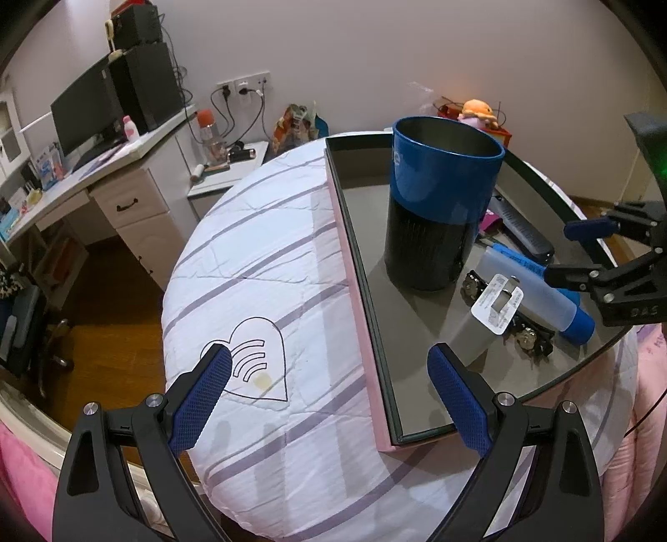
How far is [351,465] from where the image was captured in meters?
0.11

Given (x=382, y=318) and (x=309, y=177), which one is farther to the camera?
(x=309, y=177)

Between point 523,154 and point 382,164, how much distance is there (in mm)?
1533

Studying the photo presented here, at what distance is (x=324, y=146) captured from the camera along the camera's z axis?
1.198 ft

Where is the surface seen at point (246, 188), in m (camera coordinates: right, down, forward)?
(-0.100, -0.107, 0.299)

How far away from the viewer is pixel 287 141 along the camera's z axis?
101.2 centimetres

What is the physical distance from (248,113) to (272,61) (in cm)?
27.2

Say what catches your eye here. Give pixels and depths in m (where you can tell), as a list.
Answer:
- striped quilt [267, 259]: 0.217 m
- carded pack [496, 309]: 0.110 m
- shallow tray [359, 292]

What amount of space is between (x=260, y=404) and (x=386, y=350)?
8.7 centimetres

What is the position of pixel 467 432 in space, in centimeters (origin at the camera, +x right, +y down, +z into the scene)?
(4.8, 5.4, 6.6)

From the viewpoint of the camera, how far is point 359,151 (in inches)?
10.30

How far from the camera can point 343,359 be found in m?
0.16

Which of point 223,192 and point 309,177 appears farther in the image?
point 223,192

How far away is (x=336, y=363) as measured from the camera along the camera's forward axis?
156 mm

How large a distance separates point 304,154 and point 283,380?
315 millimetres

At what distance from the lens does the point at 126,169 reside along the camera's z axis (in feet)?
1.93

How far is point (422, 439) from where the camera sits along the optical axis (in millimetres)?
81

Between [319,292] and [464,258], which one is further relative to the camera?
[319,292]
